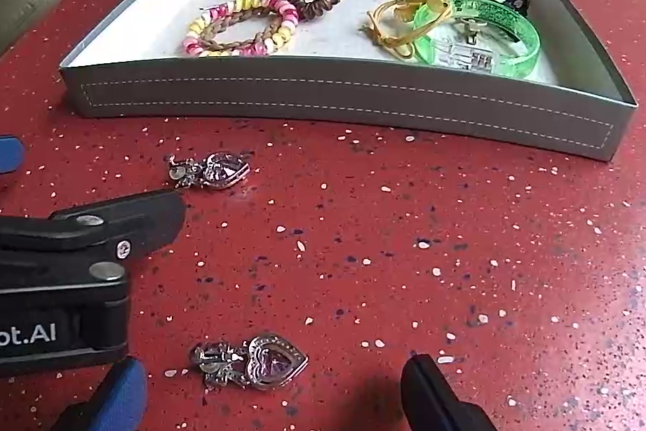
[request] Identify the direction, left or right, in which the silver hair clip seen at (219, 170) must move to be horizontally centred in the picture.
[reply] right
[request] which way does the shallow grey tray seen at (129, 65) need to move to get to the jewelry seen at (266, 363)? left or right?
[reply] right
[request] With the gripper camera view in mind, would the jewelry be narrower than 4cm? Write 1 for yes and 0 for no.
[reply] 1
